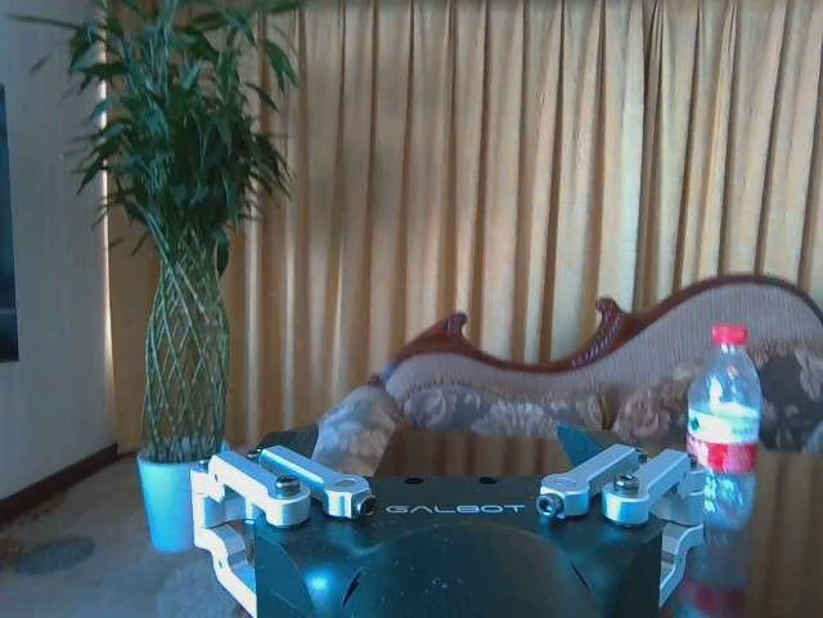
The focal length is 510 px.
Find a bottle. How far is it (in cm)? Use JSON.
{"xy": [724, 395], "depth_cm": 51.6}
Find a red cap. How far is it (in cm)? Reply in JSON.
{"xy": [724, 334], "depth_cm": 52.6}
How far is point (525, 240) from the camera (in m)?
2.42
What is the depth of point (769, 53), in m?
2.28
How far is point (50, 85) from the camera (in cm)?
217.4
